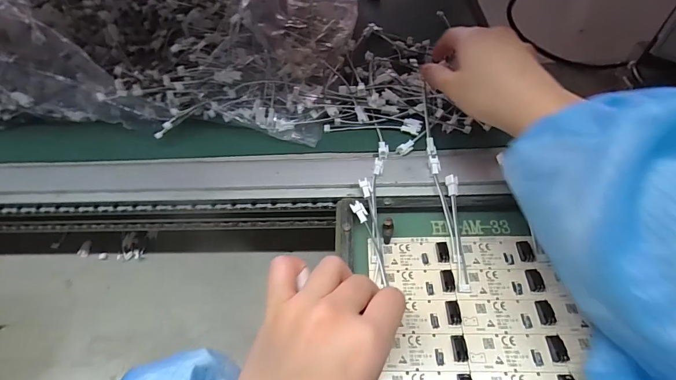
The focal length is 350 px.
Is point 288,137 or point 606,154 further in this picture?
point 288,137

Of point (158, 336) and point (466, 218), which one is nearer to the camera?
point (466, 218)

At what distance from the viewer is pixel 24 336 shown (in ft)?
1.22

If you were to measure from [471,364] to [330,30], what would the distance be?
15.86 inches

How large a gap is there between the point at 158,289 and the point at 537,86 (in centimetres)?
41.4

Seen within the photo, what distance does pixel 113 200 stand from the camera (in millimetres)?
331

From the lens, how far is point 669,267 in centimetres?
16.7

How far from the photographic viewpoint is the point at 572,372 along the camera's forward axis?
0.750ft

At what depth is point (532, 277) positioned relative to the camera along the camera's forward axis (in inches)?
10.46

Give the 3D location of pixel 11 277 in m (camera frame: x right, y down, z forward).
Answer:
(-0.382, 0.102, 0.406)

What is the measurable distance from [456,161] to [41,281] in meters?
0.49

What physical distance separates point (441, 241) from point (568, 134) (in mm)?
127

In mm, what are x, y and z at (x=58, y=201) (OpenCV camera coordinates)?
(-270, 11, 335)

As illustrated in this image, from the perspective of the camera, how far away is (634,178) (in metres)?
0.18

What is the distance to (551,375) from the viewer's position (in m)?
0.23

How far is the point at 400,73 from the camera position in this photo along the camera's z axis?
1.325ft

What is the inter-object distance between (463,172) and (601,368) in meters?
0.18

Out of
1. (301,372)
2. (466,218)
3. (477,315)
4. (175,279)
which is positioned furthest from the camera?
(175,279)

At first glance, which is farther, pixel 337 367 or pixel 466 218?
pixel 466 218

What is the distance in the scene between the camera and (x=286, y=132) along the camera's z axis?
352mm

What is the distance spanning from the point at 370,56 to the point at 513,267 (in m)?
0.28

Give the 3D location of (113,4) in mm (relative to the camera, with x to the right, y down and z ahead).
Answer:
(-261, -216, 403)

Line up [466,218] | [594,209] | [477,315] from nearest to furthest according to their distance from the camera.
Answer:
[594,209] < [477,315] < [466,218]
